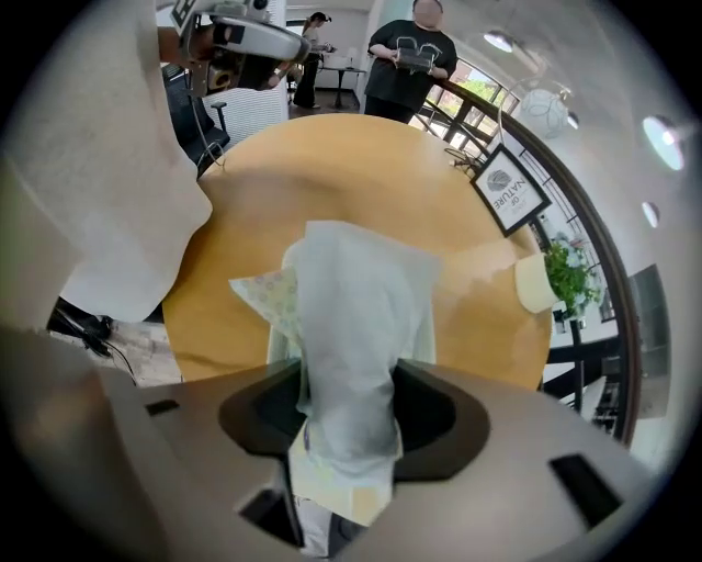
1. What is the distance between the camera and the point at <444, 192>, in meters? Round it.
0.34 m
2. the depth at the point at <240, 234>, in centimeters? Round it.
23 cm
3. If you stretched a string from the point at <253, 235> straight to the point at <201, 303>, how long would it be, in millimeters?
129 mm
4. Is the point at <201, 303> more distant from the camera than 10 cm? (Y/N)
Y
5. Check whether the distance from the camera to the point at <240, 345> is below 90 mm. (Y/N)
N
